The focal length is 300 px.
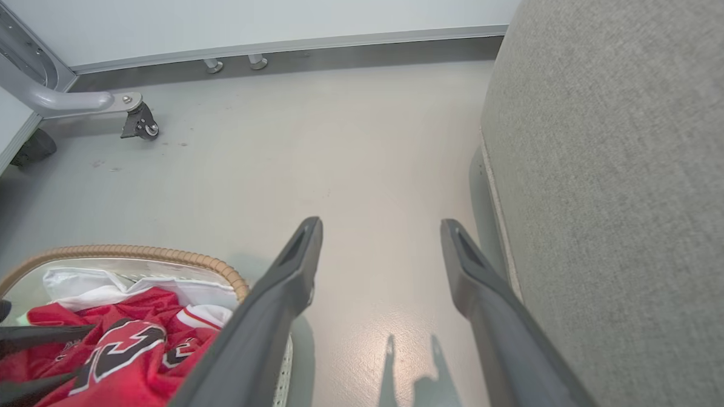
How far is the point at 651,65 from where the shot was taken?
12.4cm

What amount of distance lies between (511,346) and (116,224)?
0.608 metres

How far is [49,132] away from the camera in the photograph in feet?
2.065

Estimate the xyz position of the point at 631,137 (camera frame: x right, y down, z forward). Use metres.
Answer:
(0.123, -0.030, 0.129)

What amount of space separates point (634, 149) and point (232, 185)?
0.499 meters

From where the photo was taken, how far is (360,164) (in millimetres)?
483

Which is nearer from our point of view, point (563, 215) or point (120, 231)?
point (563, 215)

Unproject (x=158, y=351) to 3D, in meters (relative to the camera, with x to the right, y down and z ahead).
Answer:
(-0.135, 0.099, 0.197)

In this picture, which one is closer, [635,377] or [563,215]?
[635,377]

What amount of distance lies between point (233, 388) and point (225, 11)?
0.610 m

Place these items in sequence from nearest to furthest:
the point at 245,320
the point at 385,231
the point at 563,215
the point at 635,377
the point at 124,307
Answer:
the point at 245,320
the point at 635,377
the point at 563,215
the point at 124,307
the point at 385,231

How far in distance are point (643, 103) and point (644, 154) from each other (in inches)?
0.94

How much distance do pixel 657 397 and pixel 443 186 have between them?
34.7 cm

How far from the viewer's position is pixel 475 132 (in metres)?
0.483

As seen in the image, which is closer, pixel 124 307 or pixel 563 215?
pixel 563 215

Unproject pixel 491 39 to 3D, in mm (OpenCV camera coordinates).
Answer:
(268, -340, 599)

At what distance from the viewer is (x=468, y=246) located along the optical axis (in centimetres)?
9.3

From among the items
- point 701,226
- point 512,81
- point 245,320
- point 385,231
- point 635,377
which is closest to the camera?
point 245,320

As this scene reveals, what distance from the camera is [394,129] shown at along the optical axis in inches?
20.03

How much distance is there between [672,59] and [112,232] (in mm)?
658

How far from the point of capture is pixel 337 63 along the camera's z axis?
620 millimetres

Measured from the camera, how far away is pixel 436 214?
1.388 ft

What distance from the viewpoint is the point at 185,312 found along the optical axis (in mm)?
312
